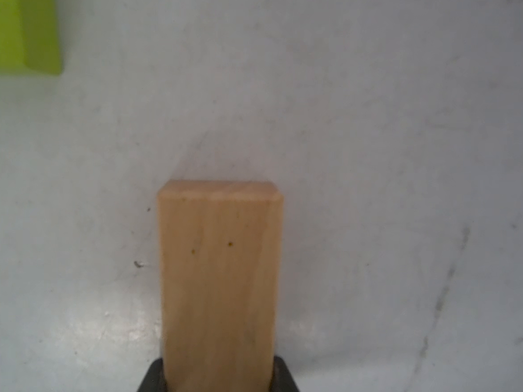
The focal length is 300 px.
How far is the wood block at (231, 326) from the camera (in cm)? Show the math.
True size: about 2.8 cm
Edges: (162, 326), (274, 326)
Apparent size = 274 - 162 = 112 px
Distance from the camera = focal length * true size / apparent size = 300 * 2.8 / 112 = 7.5 cm
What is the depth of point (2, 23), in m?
0.060
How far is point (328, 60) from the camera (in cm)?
7.3
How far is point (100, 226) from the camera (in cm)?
8.5
